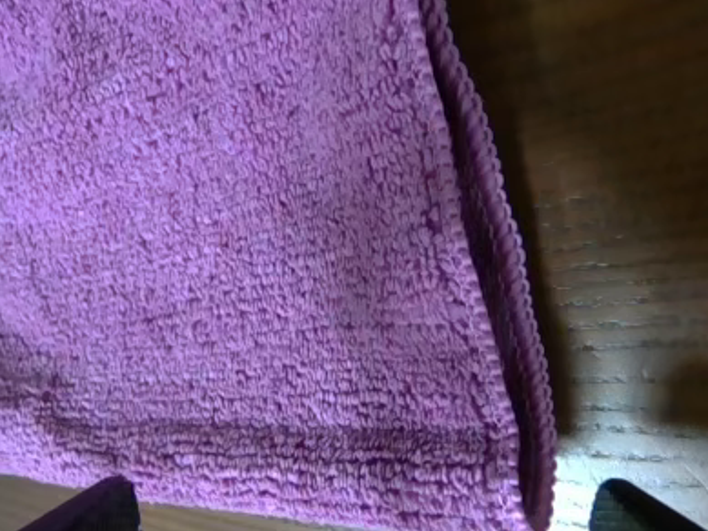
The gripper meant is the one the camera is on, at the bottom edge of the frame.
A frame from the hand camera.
fingertips → the purple cloth strip @ (179, 293) (m)	0.08
